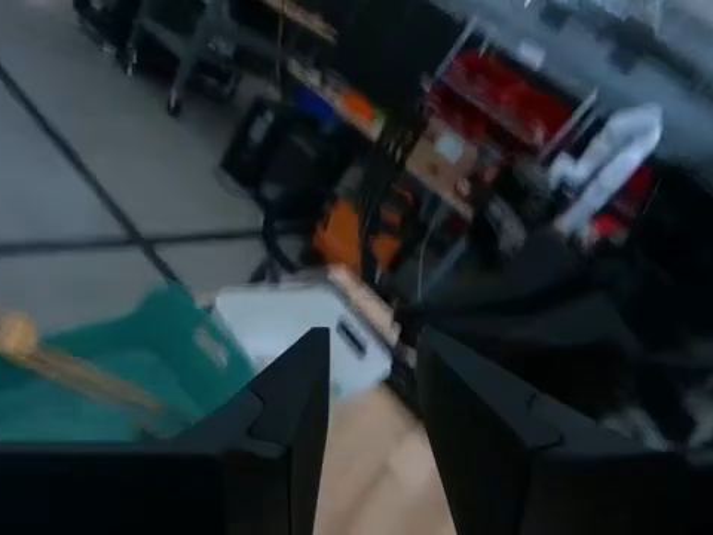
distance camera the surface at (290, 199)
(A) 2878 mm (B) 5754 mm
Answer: (A)
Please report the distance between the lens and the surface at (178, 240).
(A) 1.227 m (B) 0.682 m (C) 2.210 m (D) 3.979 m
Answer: (C)
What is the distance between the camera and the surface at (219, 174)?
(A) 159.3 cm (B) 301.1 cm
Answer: (B)
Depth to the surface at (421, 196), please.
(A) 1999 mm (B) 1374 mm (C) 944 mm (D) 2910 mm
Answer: (D)
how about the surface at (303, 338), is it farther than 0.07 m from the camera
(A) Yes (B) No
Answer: (A)
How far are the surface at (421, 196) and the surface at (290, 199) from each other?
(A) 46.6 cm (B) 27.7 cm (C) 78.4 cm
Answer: (C)
